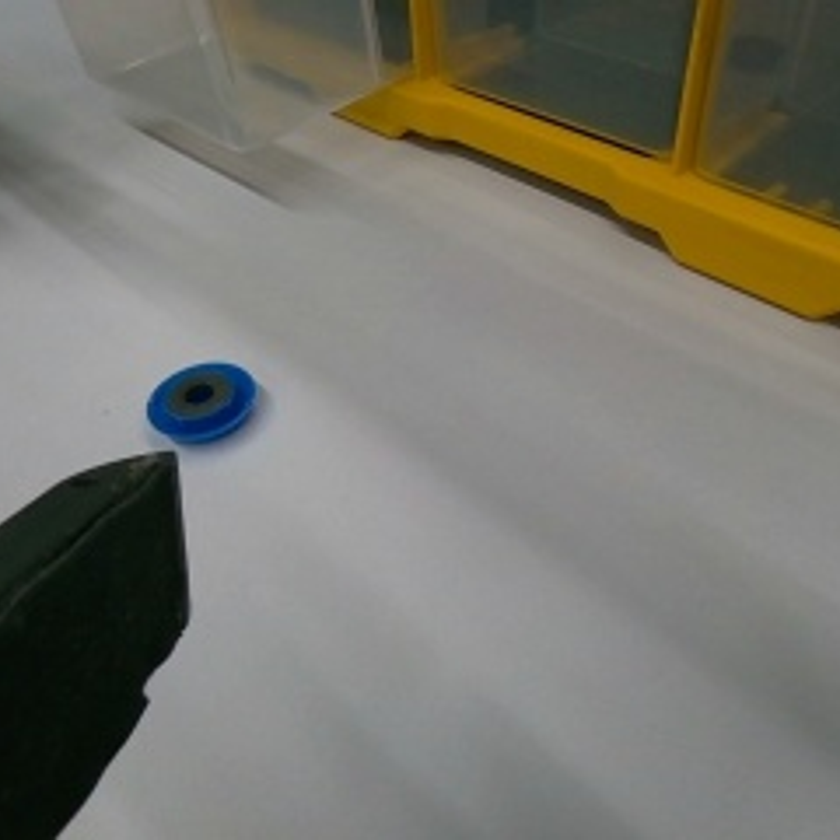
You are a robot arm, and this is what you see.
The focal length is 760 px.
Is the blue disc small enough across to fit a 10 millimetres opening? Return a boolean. false
